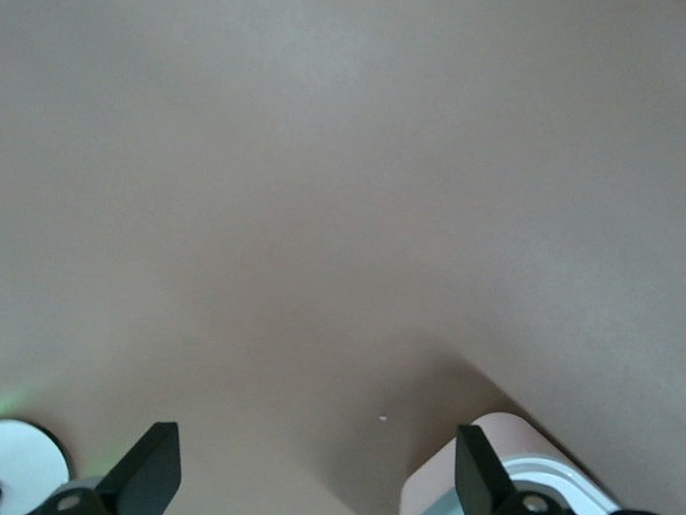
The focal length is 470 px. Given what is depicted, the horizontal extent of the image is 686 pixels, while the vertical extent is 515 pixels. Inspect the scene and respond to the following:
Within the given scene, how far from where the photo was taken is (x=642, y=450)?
0.56m

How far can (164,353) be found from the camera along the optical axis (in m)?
0.59

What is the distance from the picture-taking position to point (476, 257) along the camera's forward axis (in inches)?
21.07

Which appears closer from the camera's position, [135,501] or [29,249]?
[135,501]

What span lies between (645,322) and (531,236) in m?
0.17

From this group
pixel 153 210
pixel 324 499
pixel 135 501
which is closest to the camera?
pixel 135 501

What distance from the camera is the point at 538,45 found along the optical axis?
49.0 centimetres

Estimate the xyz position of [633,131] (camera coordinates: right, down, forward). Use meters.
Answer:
(0.308, -0.133, 0.495)

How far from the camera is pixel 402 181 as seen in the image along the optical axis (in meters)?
0.53

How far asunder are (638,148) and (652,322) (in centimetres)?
19.8

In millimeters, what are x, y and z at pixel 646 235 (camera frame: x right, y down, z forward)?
(335, -24, 513)

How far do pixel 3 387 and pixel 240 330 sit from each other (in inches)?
13.69

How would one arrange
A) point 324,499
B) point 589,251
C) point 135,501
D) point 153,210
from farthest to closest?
point 324,499, point 153,210, point 589,251, point 135,501

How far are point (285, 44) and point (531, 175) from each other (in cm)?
30.3

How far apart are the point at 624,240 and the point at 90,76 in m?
0.63

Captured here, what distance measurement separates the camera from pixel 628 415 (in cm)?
55.1

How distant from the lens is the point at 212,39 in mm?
521

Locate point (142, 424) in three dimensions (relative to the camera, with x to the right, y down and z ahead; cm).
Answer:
(-26.7, 22.3, 61.8)

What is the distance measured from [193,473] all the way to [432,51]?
0.60 m

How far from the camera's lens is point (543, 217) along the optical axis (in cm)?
52.0

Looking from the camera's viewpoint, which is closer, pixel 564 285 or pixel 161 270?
pixel 564 285

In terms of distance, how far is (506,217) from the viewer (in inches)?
20.64

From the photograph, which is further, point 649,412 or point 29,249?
point 29,249
